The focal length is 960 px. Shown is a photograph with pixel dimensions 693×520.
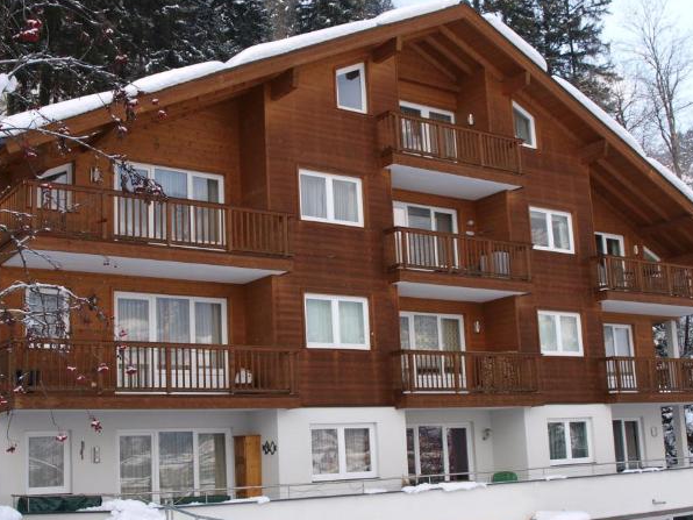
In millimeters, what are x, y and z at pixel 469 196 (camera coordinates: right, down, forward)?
(3544, -1836, 27890)

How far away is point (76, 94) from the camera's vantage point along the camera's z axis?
31486 millimetres

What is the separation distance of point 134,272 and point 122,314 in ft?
3.17

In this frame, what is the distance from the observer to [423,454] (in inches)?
1005

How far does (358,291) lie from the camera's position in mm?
23818

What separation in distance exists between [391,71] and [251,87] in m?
4.57

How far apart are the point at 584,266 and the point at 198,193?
40.9 feet

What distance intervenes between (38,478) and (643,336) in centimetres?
2054

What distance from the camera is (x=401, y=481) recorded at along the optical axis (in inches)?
905

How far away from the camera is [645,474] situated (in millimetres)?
24414

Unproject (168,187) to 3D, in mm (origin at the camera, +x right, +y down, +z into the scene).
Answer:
(-4194, -1686, 22696)

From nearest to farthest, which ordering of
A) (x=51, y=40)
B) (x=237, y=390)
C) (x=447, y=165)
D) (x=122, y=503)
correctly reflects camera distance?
(x=122, y=503) < (x=237, y=390) < (x=447, y=165) < (x=51, y=40)

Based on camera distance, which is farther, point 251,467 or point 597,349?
point 597,349

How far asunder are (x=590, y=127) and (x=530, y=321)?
6.82m

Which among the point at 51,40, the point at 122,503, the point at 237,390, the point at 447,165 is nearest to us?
the point at 122,503

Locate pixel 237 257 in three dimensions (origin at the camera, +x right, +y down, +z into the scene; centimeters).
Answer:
(-239, -4, 2120)

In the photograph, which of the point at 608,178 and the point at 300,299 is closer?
the point at 300,299

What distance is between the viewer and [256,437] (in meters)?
21.9

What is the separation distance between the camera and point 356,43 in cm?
2467

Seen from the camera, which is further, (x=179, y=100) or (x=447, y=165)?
(x=447, y=165)

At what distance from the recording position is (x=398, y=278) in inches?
952

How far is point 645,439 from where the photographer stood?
102 ft

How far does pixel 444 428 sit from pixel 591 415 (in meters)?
4.77
